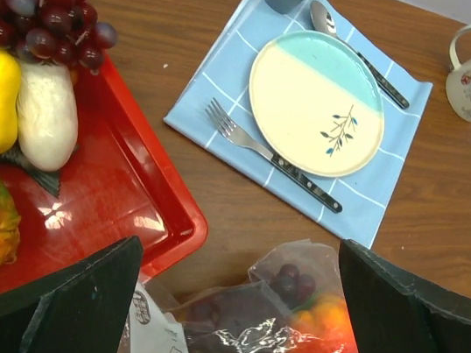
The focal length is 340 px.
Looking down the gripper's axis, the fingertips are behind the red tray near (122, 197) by 15.0 cm.
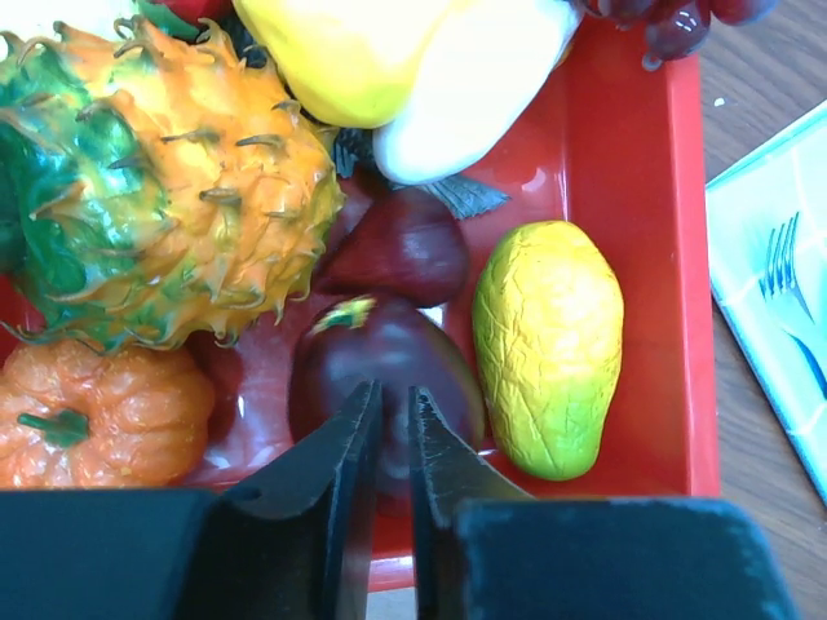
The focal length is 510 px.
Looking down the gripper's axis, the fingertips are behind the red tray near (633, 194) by 9.5 cm.
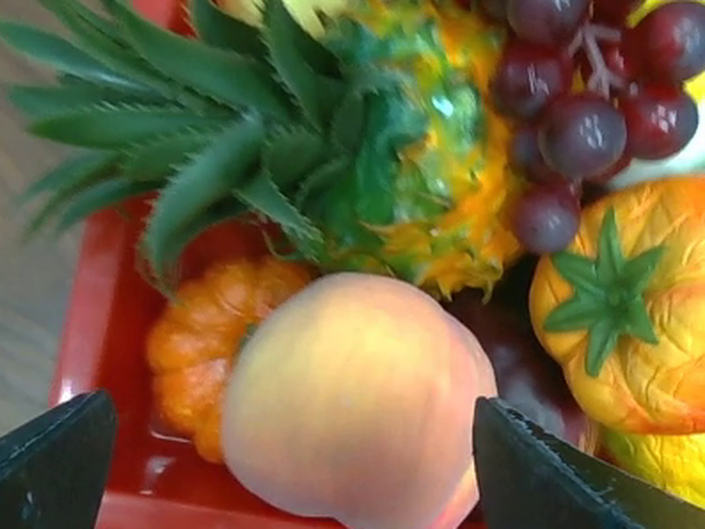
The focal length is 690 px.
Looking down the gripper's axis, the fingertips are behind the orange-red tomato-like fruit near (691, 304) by 3.1 cm.
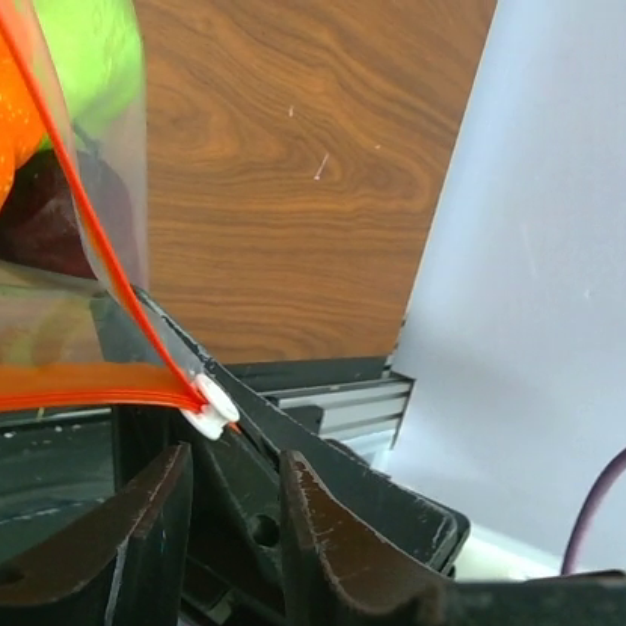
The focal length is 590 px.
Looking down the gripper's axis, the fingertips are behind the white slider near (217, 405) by 2.3 cm.
